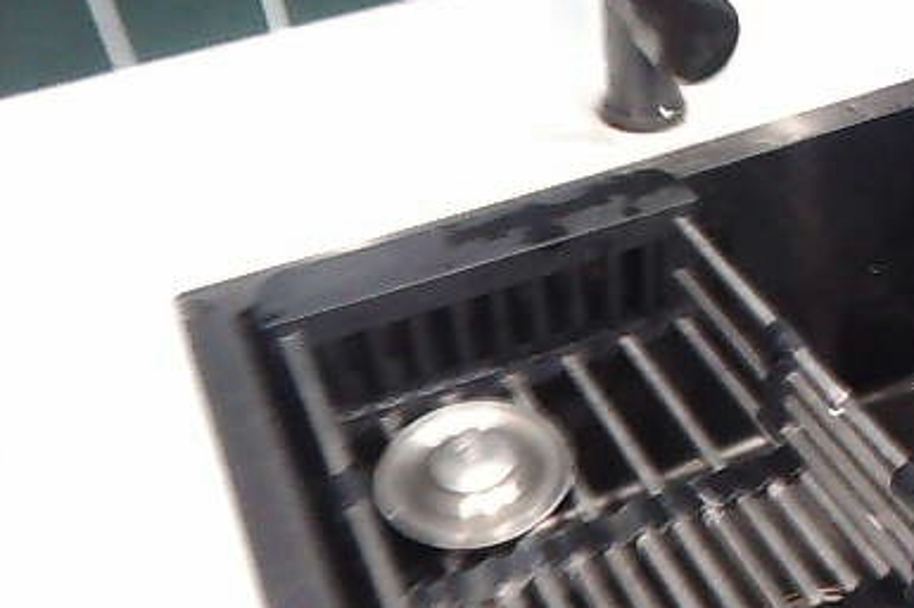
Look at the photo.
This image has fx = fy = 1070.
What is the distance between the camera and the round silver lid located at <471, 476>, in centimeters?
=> The round silver lid located at <471, 476> sits about 46.1 centimeters away.
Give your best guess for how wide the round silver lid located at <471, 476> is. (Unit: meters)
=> It measures about 0.086 meters.
